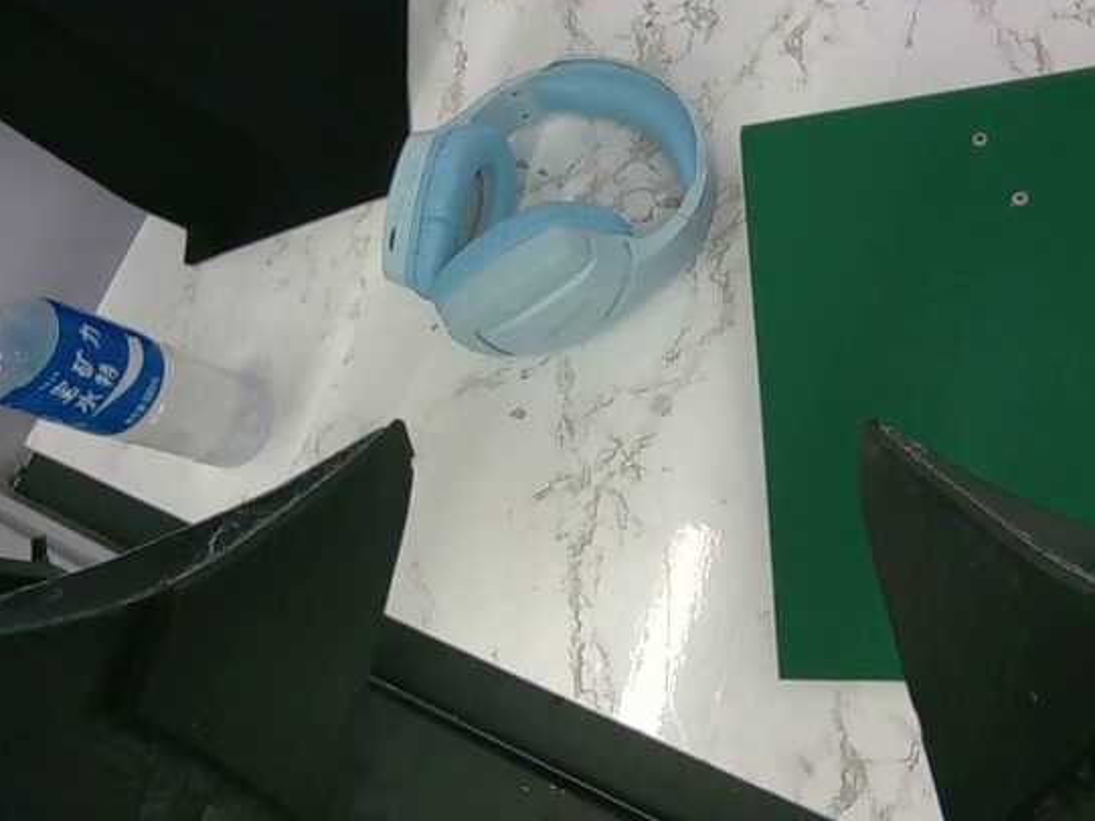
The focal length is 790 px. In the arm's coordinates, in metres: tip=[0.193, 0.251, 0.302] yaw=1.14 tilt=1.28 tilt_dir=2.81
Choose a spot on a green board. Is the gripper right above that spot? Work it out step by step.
Green board: pixel (1035, 274)
Where the gripper would land: (825, 584)
Gap right in the picture ~ 0.115 m
Gap up in the picture ~ 0.131 m
Picture right, in the arm's axes = (cos(yaw), sin(yaw)) = (cos(1.14), sin(1.14)) = (0.418, 0.909)
Picture up, in the arm's axes = (-sin(yaw), cos(yaw)) = (-0.909, 0.418)
Move = gap right * picture right + gap up * picture up = 0.115 * (0.418, 0.909) + 0.131 * (-0.909, 0.418) = (-0.071, 0.159) m
Goal = tip + move = (0.193, 0.251) + (-0.071, 0.159) = (0.122, 0.410) m
Distance to move = sqrt((-0.071)**2 + 0.159**2) = 0.174 m
Lined up (within 0.02 m)? 0.174 >= 0.02, so no
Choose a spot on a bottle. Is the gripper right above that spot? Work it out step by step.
Bottle: pixel (75, 371)
Where the gripper would land: (825, 584)
Gap right in the picture ~ -0.369 m
Gap up in the picture ~ 0.113 m
Picture right, in the arm's axes = (cos(yaw), sin(yaw)) = (cos(1.14), sin(1.14)) = (0.418, 0.909)
Picture up, in the arm's axes = (-sin(yaw), cos(yaw)) = (-0.909, 0.418)
Move = gap right * picture right + gap up * picture up = -0.369 * (0.418, 0.909) + 0.113 * (-0.909, 0.418) = (-0.257, -0.288) m
Goal = tip + move = (0.193, 0.251) + (-0.257, -0.288) = (-0.064, -0.037) m
Distance to move = sqrt((-0.257)**2 + (-0.288)**2) = 0.386 m
Lined up (within 0.02 m)? 0.386 >= 0.02, so no
